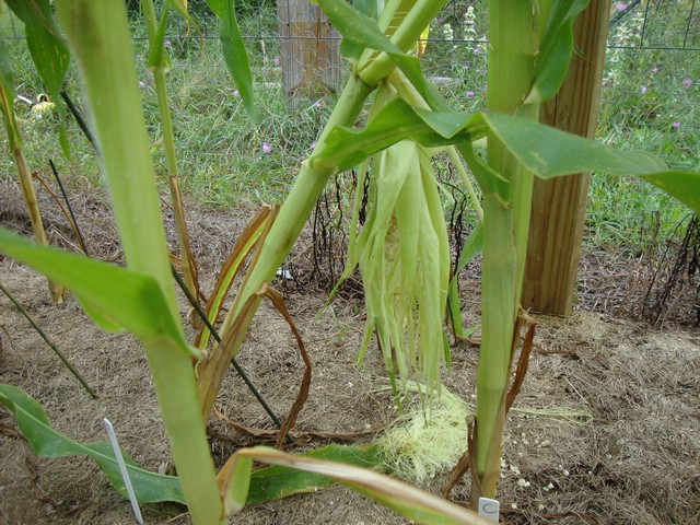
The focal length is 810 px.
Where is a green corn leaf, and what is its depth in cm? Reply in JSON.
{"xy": [566, 150], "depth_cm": 62.4}
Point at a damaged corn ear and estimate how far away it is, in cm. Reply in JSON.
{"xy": [405, 267], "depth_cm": 88.9}
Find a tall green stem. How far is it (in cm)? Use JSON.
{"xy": [280, 236], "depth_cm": 86.6}
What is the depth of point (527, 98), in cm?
70.0
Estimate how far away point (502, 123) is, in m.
0.643
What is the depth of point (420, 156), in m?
0.885
